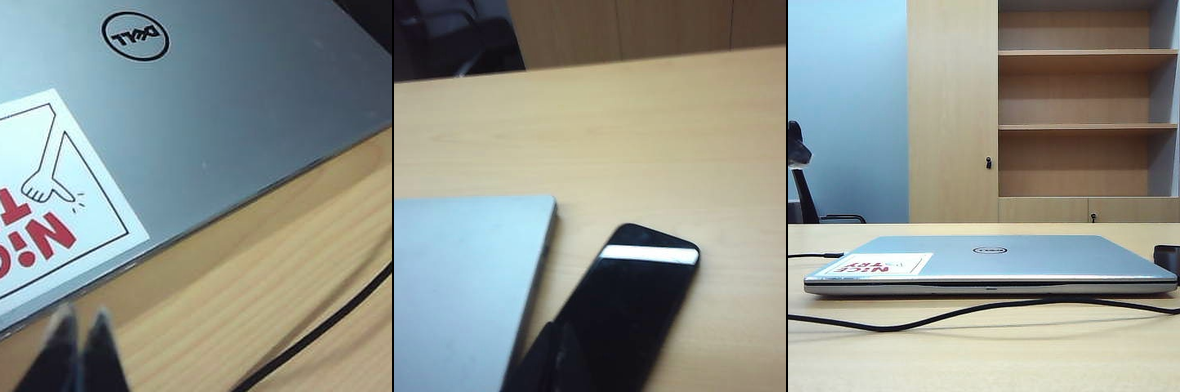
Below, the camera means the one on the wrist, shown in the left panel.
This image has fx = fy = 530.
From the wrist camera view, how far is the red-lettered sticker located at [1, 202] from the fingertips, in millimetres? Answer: 138
